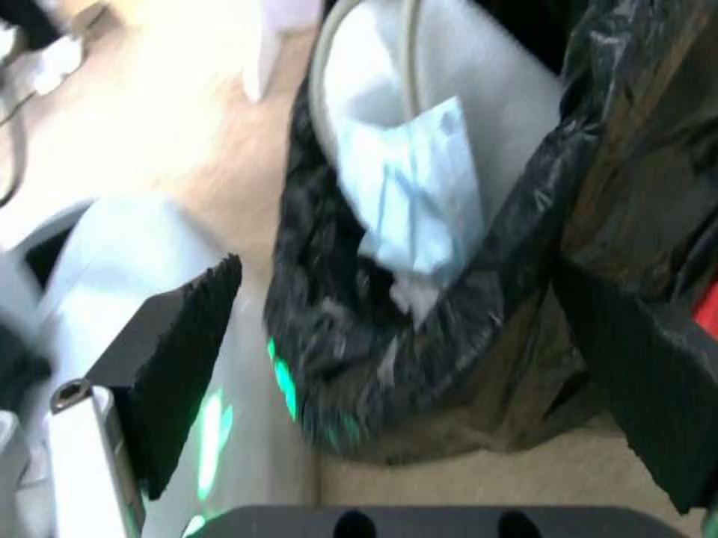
Prompt: Say how far the point at (624, 456) is from the point at (465, 489). Answer in centimetres.
Response: 14.4 cm

Prompt: Compared with the point at (648, 376), is the point at (624, 456) farther from the camera? (yes/no)
Response: yes

Prompt: Report the depth value at the point at (621, 370). Answer in centimetres.
Response: 8.9 cm

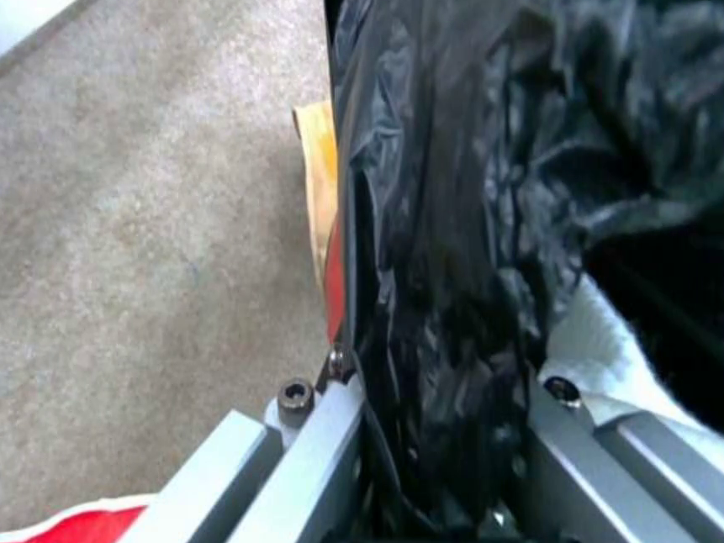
Prompt: Say how far the point at (52, 298) is from the tan paper bag at (319, 186). Answer in centimetres.
Response: 23.6 cm

Prompt: Compared with the tan paper bag at (319, 186), is the point at (486, 402) farther from the camera? (yes/no)
Response: no

Prompt: Report the depth value at the point at (175, 376). Answer in centimetres.
Response: 34.2 cm

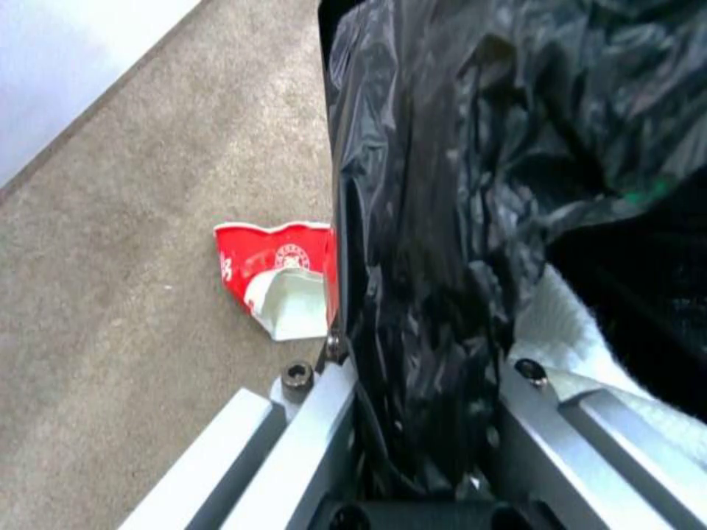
Prompt: Say how far the black bag at (442, 221) is from the crushed red-white paper cup at (284, 275). Answer in centimetres.
Response: 31.7 cm

Prompt: Compared with the black bag at (442, 221), is the point at (201, 417) farther from the camera? (yes/no)
Response: yes

Prompt: Report the depth value at the crushed red-white paper cup at (284, 275). Answer in centimetres.
Response: 37.3 cm

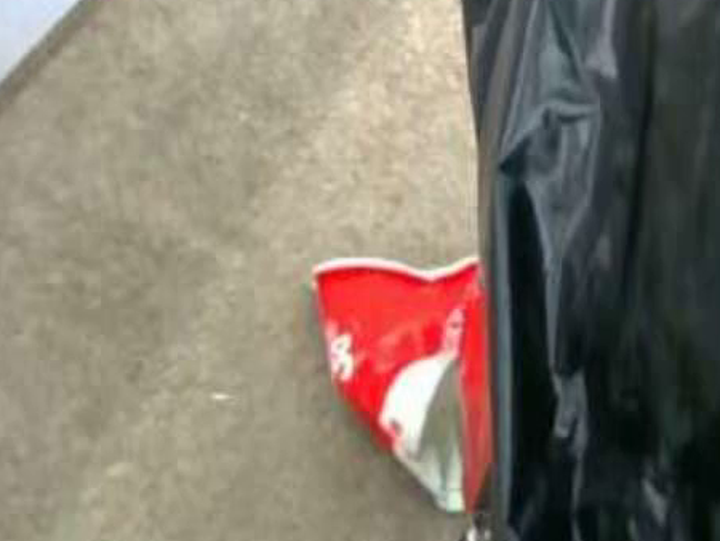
Prompt: Say how far the point at (244, 2) is from the red-and-white paper cup at (412, 375). Answer in centimetres.
Response: 25.3 cm

Prompt: Compared with the point at (322, 32), is the point at (47, 336) farther from the camera? (yes/no)
Response: no

Prompt: Report the depth value at the red-and-white paper cup at (412, 375). Answer in centimetres.
Response: 37.0 cm

